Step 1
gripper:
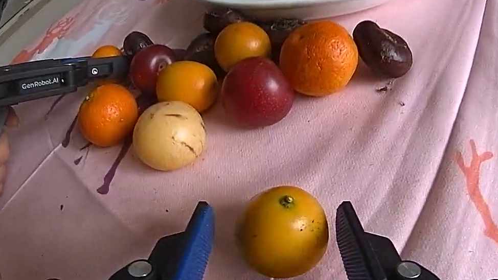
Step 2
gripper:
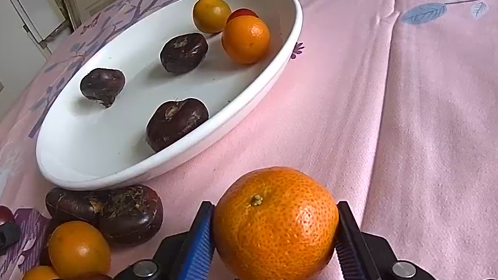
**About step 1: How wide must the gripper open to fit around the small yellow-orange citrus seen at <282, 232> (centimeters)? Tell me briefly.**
Something like 3.4 cm.

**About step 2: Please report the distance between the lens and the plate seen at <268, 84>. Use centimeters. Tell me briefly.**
About 17.5 cm from the camera.

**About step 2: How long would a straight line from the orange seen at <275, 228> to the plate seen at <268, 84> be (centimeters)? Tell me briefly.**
Best guess: 9.9 cm.

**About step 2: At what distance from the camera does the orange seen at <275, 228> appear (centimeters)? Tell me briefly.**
Roughly 9.4 cm from the viewpoint.

